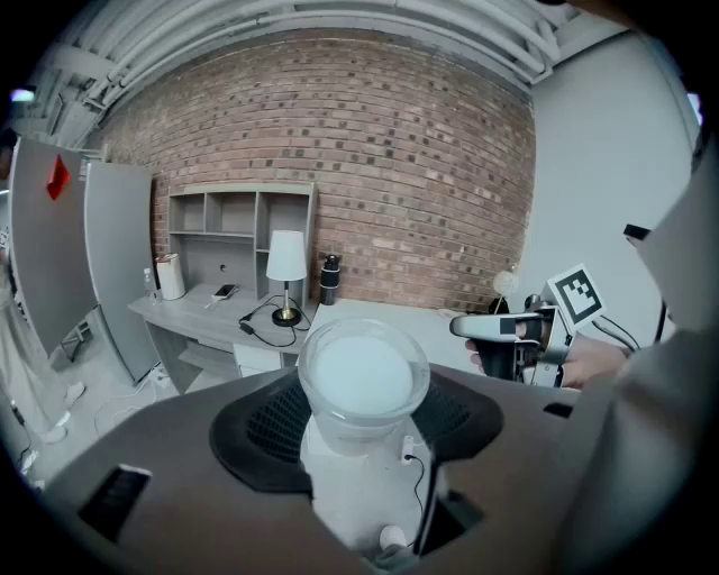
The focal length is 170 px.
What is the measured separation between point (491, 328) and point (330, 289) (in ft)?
2.384

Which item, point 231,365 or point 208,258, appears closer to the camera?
point 231,365

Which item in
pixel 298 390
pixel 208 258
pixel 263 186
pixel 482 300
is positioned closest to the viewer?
pixel 298 390

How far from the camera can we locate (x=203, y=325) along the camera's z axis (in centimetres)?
48.1

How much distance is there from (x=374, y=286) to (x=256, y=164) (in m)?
0.937

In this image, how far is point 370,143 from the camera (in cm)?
73.9

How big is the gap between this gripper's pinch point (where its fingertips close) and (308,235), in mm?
753

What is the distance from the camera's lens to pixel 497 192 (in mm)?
980

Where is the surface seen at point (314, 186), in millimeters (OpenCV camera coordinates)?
(-216, -466, 732)

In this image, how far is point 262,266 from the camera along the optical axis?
799 millimetres

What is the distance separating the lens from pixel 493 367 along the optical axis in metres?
0.198

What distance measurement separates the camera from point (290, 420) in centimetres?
6.5

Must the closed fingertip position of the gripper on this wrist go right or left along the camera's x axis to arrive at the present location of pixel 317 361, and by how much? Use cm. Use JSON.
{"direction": "left", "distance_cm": 2.7}

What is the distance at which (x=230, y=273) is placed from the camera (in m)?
0.807

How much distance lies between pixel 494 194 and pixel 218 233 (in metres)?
1.799

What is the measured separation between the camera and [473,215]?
1003 millimetres

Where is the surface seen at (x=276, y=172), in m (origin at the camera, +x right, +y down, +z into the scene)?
(-0.409, -0.557, 0.704)

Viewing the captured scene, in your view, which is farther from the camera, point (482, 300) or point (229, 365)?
point (482, 300)

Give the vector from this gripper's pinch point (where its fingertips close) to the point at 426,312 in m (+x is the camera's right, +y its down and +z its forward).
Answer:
(0.445, 0.140, 0.983)

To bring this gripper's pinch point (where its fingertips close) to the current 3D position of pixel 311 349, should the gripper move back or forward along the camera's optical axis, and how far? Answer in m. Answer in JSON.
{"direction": "back", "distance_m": 0.035}

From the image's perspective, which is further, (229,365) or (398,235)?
(398,235)

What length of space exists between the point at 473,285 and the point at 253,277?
1.540 metres

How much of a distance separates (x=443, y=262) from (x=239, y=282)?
1.259 metres

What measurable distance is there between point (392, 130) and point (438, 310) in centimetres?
120.3

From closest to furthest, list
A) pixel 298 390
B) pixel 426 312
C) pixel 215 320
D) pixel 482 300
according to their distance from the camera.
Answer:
1. pixel 298 390
2. pixel 215 320
3. pixel 426 312
4. pixel 482 300

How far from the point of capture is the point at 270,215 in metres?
0.764

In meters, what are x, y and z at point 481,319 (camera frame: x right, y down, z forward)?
(0.150, 0.044, 0.180)
